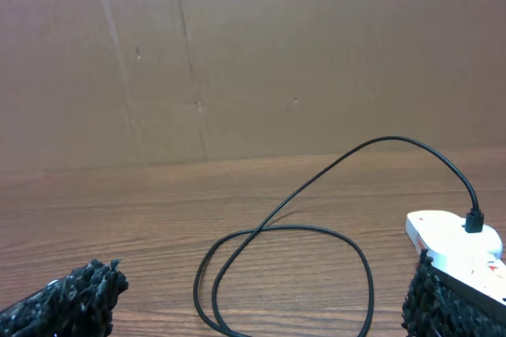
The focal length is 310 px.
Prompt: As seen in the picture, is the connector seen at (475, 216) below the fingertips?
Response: No.

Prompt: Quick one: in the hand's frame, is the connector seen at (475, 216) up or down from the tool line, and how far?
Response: The gripper's vertical error to the connector seen at (475, 216), expressed in its own frame, is 8.8 centimetres down.

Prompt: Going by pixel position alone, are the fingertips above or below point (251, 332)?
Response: The fingertips appear above point (251, 332) in the picture.

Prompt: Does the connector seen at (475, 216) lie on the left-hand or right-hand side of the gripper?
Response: The lateral correction needed for the connector seen at (475, 216) is to the right.

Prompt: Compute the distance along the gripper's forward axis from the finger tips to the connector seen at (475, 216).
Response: The along-axis distance from the fingertips to the connector seen at (475, 216) works out to 16.7 centimetres.

